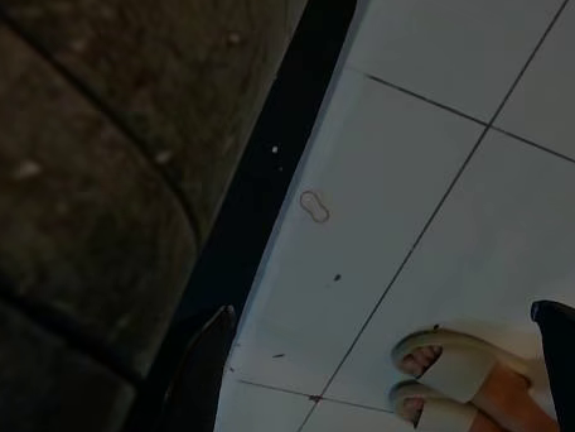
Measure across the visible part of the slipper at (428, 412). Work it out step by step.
Physical span ≈ 6.9 cm
Edges: (421, 430), (437, 393)
Span in the image = sqrt((437 - 421)^2 + (430 - 393)^2) = 40 px
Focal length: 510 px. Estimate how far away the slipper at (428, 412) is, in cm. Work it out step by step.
Distance = focal length * physical span / span in the image = 510 * 6.9 / 40 = 88.0 cm
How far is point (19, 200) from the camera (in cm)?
7.4
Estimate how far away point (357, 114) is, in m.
0.579
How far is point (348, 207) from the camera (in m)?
0.641
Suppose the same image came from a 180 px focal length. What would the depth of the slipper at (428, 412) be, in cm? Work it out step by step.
Distance = focal length * physical span / span in the image = 180 * 6.9 / 40 = 31.1 cm
